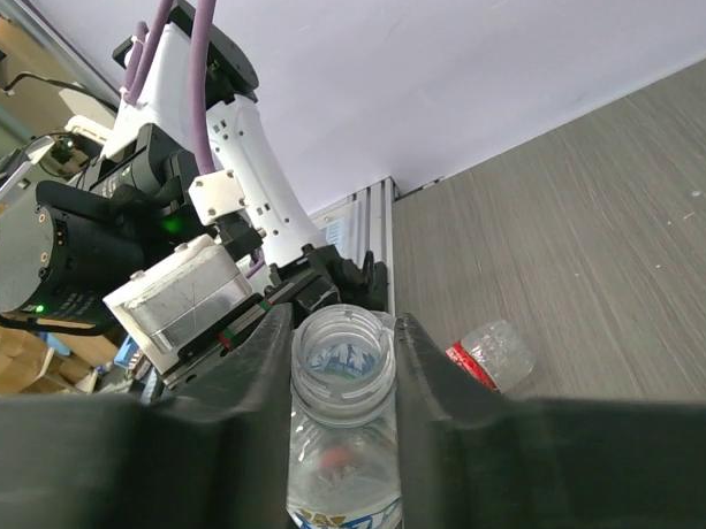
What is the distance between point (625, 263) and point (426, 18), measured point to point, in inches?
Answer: 16.3 inches
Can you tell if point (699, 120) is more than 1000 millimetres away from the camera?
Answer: no
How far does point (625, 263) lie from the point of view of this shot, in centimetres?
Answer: 44.9 centimetres
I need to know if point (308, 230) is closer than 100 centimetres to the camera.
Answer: yes
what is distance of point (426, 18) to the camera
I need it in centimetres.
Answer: 61.5 centimetres
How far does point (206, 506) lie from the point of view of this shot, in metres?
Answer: 0.062 metres
